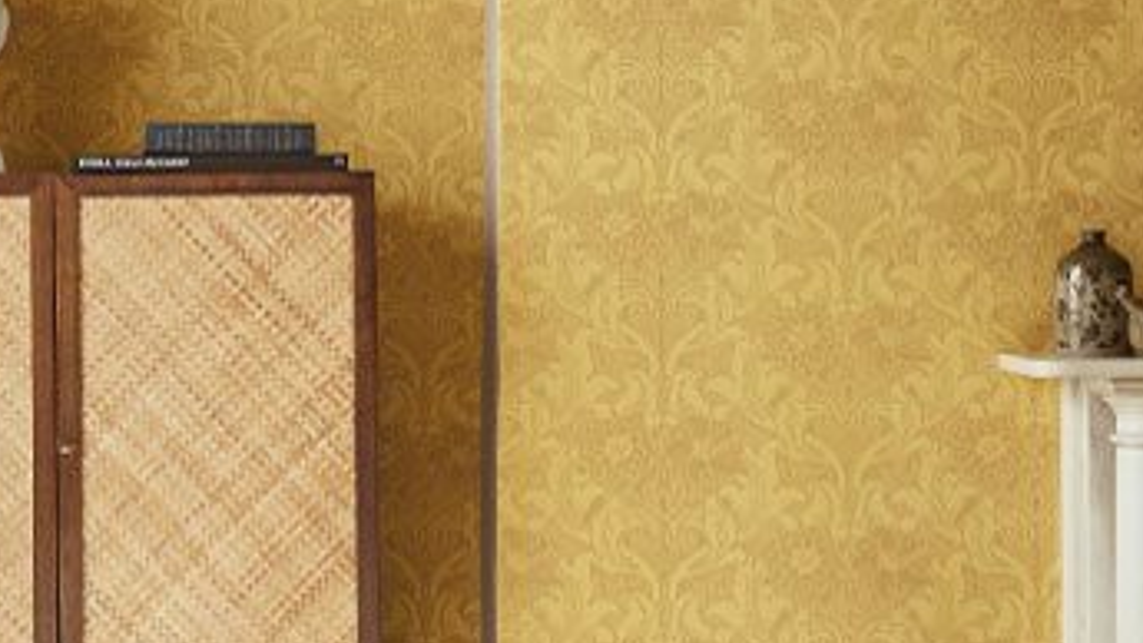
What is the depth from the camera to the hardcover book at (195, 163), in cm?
453.9
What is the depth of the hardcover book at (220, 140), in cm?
454.3
